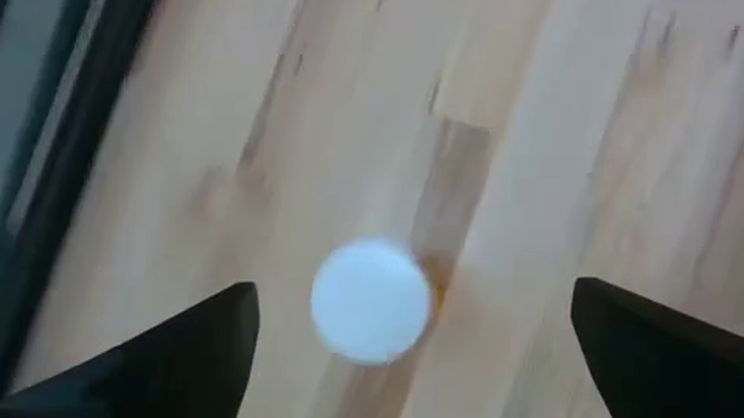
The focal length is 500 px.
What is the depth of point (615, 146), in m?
0.231
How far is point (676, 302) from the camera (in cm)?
21.6
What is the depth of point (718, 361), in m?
0.067
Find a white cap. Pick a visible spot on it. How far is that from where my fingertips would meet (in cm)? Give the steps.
Where the fingertips would meet: pixel (413, 303), depth ≈ 11.0 cm
White cap: pixel (370, 297), depth ≈ 18.5 cm
Forward = object depth − fingertip depth = 18.5 − 11.0 = 7.5 cm
Right of the fingertips ≈ -0.9 cm
Down from the fingertips ≈ 1.1 cm
Straight-line distance = √(forward² + right² + down²) = √(7.5² + (-0.9)² + 1.1²) = 7.6 cm
